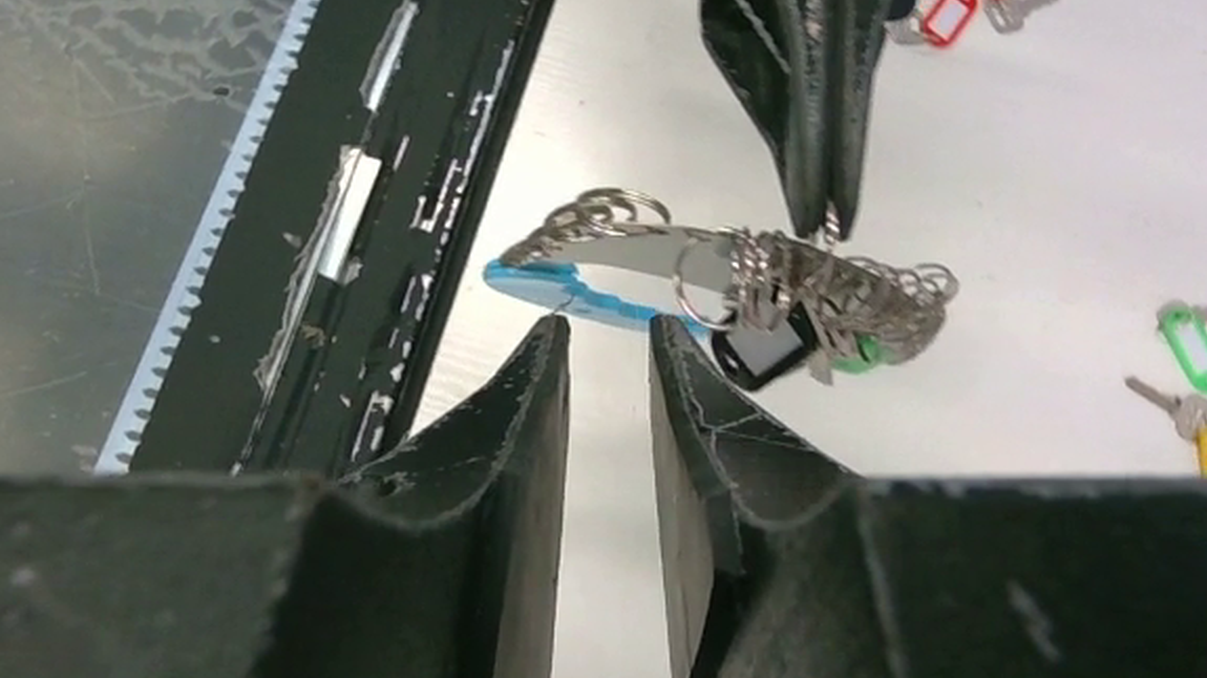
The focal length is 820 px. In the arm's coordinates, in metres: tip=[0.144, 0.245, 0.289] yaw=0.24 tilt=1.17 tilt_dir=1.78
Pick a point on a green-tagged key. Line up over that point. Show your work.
Green-tagged key: pixel (1182, 324)
Spot straight below the gripper: (569, 422)
Offset right in the image ≈ 0.342 m
Offset up in the image ≈ 0.053 m
Image right, in the arm's axes = (cos(yaw), sin(yaw)) = (cos(0.24), sin(0.24)) = (0.971, 0.238)
Image up, in the arm's axes = (-sin(yaw), cos(yaw)) = (-0.238, 0.971)
Move = offset right × image right + offset up × image up = 0.342 × (0.971, 0.238) + 0.053 × (-0.238, 0.971) = (0.319, 0.133) m
New position = tip + move = (0.144, 0.245) + (0.319, 0.133) = (0.463, 0.378) m
Distance to move = √(0.319² + 0.133²) = 0.346 m
Lined up already (within 0.02 m)? 0.346 ≥ 0.02, so no
